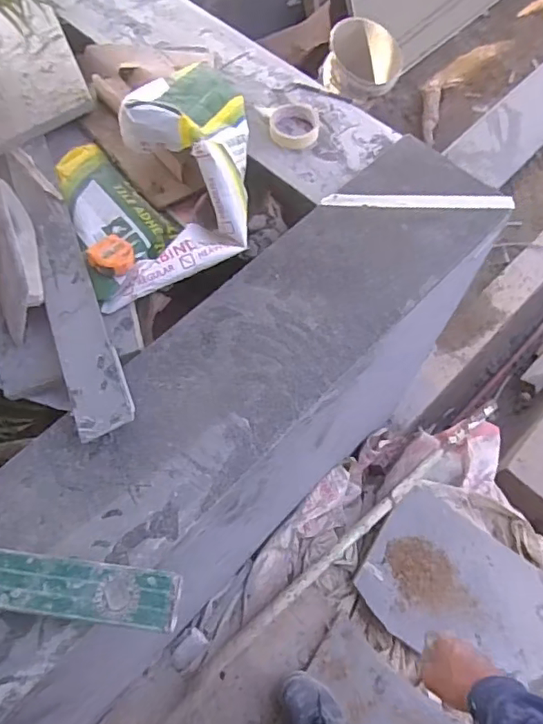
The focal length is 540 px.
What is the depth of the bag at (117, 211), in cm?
81.3
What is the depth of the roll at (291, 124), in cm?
94.1
